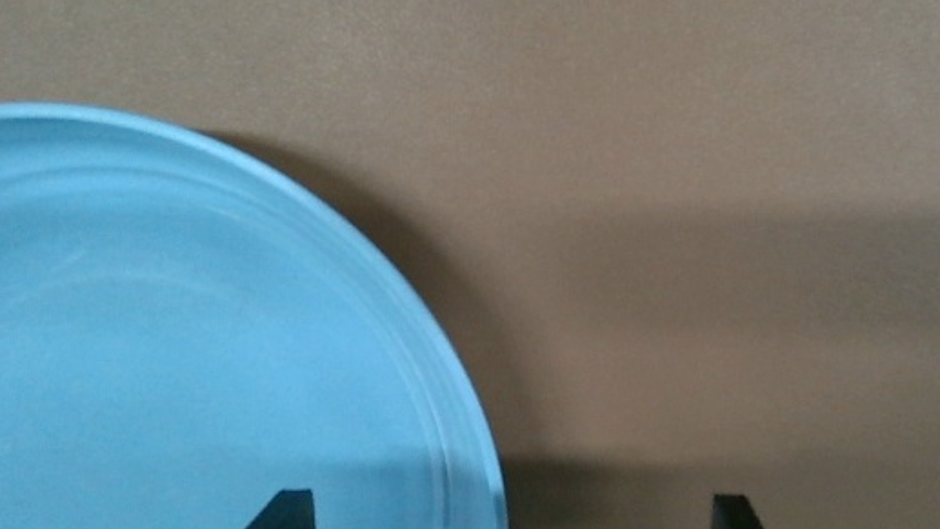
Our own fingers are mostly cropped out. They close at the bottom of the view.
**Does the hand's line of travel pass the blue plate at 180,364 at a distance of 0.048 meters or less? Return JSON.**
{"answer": false}

